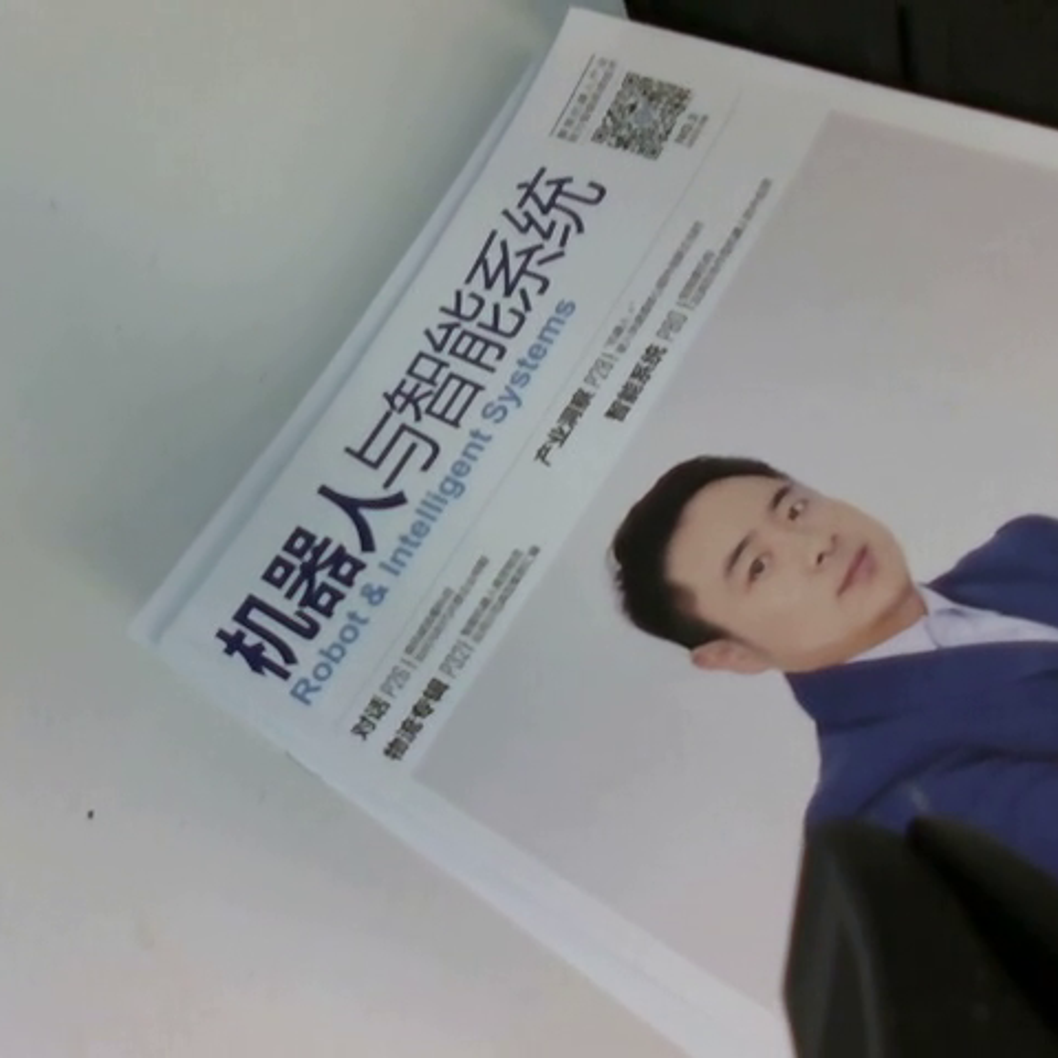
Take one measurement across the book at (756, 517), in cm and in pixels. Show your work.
Real size ≈ 23.0 cm
Endpoints: (484, 897), (1037, 128)
Size in pixels = √((1037 − 484)² + (897 − 128)²) = 947 px
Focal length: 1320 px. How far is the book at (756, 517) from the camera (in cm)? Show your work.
Depth = focal length × real size ÷ size in pixels = 1320 × 23.0 ÷ 947 = 32.1 cm
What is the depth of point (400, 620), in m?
0.35
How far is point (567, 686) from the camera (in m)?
0.33
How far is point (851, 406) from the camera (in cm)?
32.4
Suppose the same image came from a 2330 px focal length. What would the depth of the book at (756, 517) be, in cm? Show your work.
Depth = focal length × real size ÷ size in pixels = 2330 × 23.0 ÷ 947 = 56.6 cm
